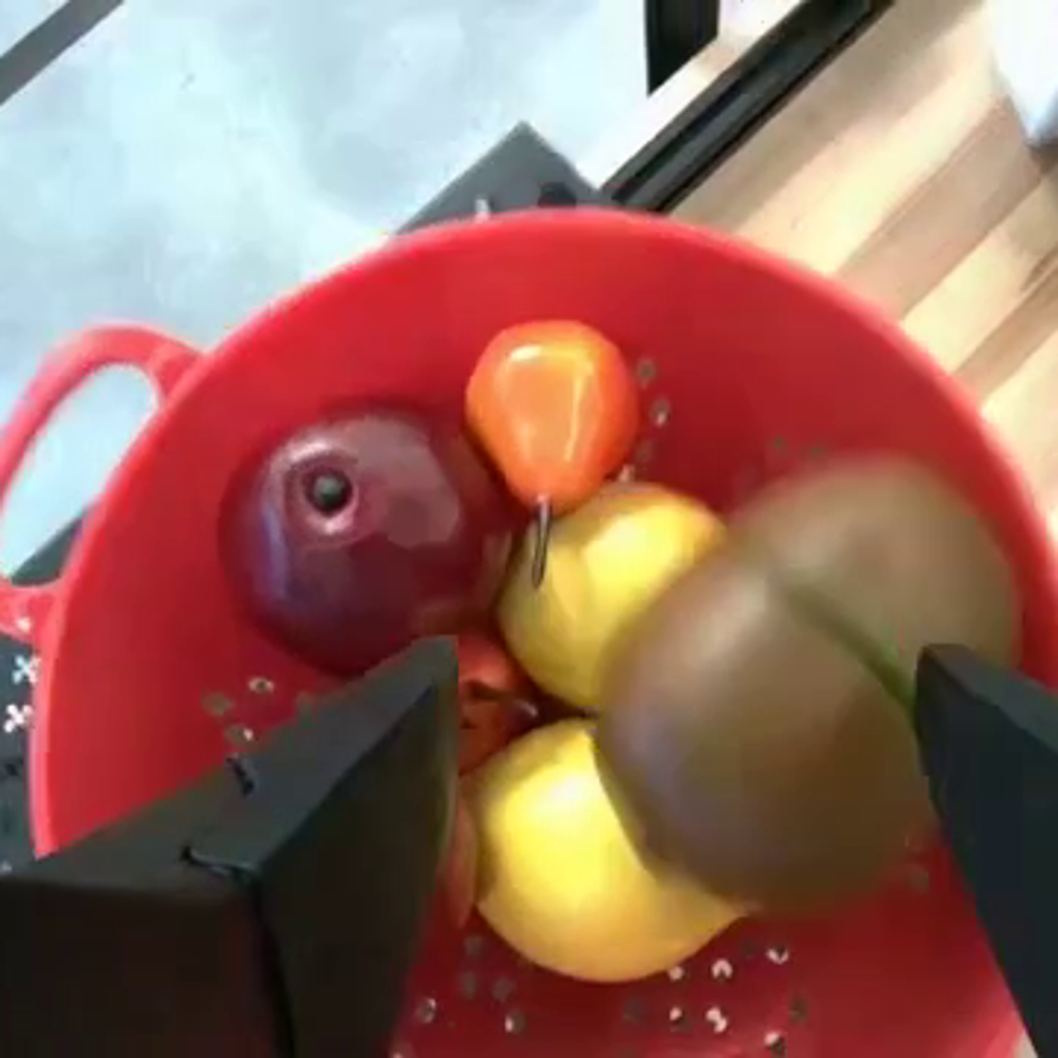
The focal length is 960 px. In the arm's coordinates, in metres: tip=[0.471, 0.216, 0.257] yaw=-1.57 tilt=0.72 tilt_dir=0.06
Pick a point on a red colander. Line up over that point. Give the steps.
Red colander: at (101, 636)
Spot straight below the gripper: (689, 738)
Offset right in the image ≈ -0.092 m
Offset up in the image ≈ 0.018 m
Image right, in the arm's axes = (cos(yaw), sin(yaw)) = (cos(-1.57), sin(-1.57)) = (0.001, -1.000)
Image up, in the arm's axes = (-sin(yaw), cos(yaw)) = (1.000, 0.001)
Move = offset right * image right + offset up * image up = -0.092 * (0.001, -1.000) + 0.018 * (1.000, 0.001) = (0.018, 0.092) m
Target = tip + move = (0.471, 0.216) + (0.018, 0.092) = (0.489, 0.308) m
Length of the move = sqrt(0.018^2 + 0.092^2) = 0.094 m
Already lined up (within 0.02 m)? 0.094 >= 0.02, so no
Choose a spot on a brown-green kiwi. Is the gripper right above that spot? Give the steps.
Brown-green kiwi: at (803, 721)
Spot straight below the gripper: (689, 738)
Offset right in the image ≈ 0.016 m
Offset up in the image ≈ 0.001 m
Image right, in the arm's axes = (cos(yaw), sin(yaw)) = (cos(-1.57), sin(-1.57)) = (0.001, -1.000)
Image up, in the arm's axes = (-sin(yaw), cos(yaw)) = (1.000, 0.001)
Move = offset right * image right + offset up * image up = 0.016 * (0.001, -1.000) + 0.001 * (1.000, 0.001) = (0.001, -0.016) m
Target = tip + move = (0.471, 0.216) + (0.001, -0.016) = (0.472, 0.200) m
Length of the move = sqrt(0.001^2 + (-0.016)^2) = 0.016 m
Lined up (within 0.02 m)? 0.016 < 0.02, so yes
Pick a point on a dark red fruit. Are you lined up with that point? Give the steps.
Dark red fruit: at (360, 530)
Spot straight below the gripper: (689, 738)
Offset right in the image ≈ -0.048 m
Offset up in the image ≈ 0.031 m
Image right, in the arm's axes = (cos(yaw), sin(yaw)) = (cos(-1.57), sin(-1.57)) = (0.001, -1.000)
Image up, in the arm's axes = (-sin(yaw), cos(yaw)) = (1.000, 0.001)
Move = offset right * image right + offset up * image up = -0.048 * (0.001, -1.000) + 0.031 * (1.000, 0.001) = (0.031, 0.048) m
Target = tip + move = (0.471, 0.216) + (0.031, 0.048) = (0.502, 0.264) m
Length of the move = sqrt(0.031^2 + 0.048^2) = 0.057 m
Lined up (within 0.02 m)? 0.057 >= 0.02, so no
